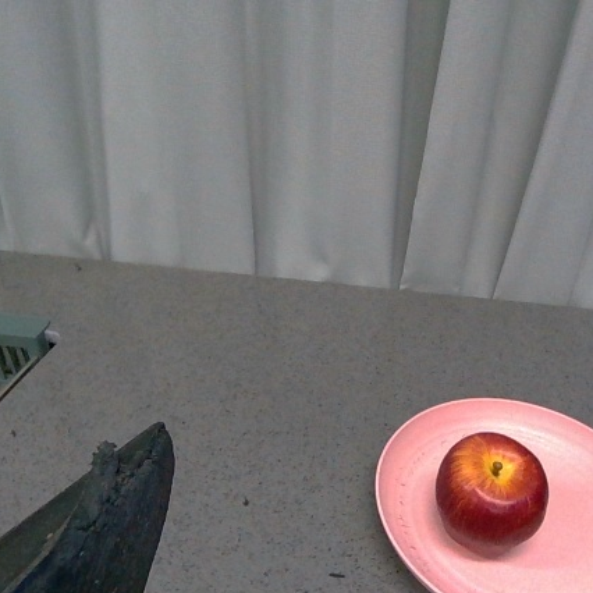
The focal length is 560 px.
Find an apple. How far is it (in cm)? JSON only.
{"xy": [490, 479], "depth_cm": 38.1}
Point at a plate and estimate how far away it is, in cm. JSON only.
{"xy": [582, 583], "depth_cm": 39.1}
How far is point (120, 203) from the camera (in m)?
0.741
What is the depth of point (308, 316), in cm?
68.5
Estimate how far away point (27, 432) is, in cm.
49.8
